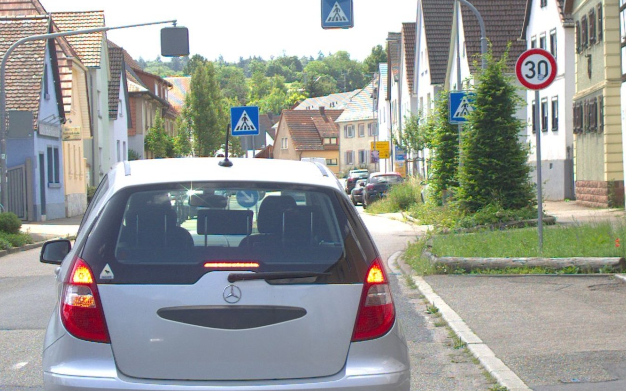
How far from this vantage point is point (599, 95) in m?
50.6

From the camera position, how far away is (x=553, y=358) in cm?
1286

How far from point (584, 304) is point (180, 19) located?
1223 inches

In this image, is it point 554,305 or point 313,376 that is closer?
point 313,376

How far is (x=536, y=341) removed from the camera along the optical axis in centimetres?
1407

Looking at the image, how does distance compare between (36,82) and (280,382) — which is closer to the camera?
(280,382)

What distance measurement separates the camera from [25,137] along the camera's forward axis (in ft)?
172

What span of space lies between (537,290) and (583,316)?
3.57 meters

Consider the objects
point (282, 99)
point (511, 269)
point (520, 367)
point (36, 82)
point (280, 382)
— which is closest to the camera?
point (280, 382)

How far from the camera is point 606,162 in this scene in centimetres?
4891

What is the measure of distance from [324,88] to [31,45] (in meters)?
9.67

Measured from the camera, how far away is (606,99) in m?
47.7

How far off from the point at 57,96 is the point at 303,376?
47950 millimetres

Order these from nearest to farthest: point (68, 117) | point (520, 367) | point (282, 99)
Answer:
point (520, 367) < point (282, 99) < point (68, 117)

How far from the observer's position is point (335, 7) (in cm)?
4142

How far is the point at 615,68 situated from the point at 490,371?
35.4 m

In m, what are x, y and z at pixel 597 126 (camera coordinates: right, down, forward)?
(8.98, -2.18, 51.17)

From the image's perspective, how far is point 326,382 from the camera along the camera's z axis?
735cm

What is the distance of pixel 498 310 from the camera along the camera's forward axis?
56.6 ft

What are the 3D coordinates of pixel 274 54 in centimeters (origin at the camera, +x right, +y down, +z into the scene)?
(-99, -356, 4096)

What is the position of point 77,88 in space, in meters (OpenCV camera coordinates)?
(-8.64, -3.90, 58.92)

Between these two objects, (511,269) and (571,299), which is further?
(511,269)

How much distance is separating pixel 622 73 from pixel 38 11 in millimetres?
25306
